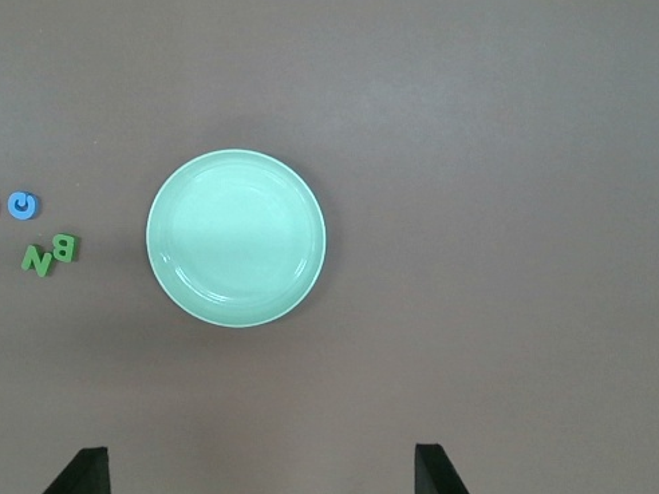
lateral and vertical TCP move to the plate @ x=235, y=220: left: 5.5 centimeters, then up: 6.2 centimeters
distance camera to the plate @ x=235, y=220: 58.9 centimeters
